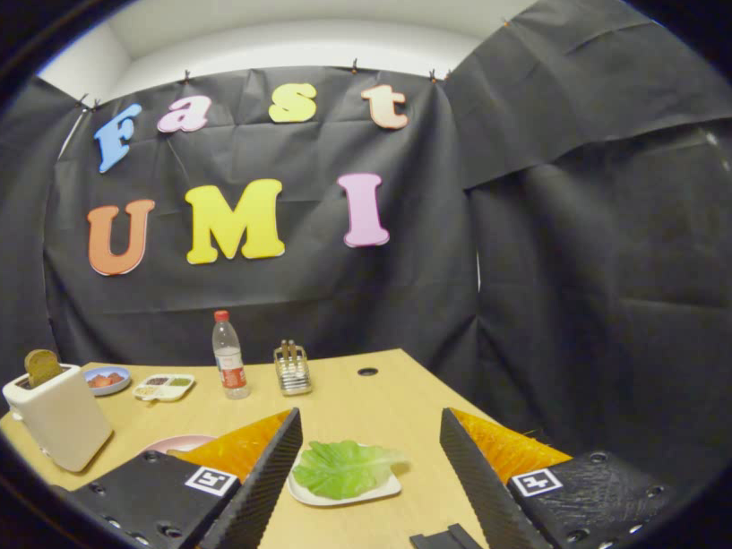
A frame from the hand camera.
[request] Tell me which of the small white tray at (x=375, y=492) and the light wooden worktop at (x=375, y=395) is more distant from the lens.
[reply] light wooden worktop
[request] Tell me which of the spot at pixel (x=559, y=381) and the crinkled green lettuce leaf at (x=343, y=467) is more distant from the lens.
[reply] spot at pixel (x=559, y=381)
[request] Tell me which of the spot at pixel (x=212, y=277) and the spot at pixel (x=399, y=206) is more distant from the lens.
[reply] spot at pixel (x=399, y=206)
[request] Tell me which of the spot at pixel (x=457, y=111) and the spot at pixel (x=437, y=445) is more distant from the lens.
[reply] spot at pixel (x=457, y=111)
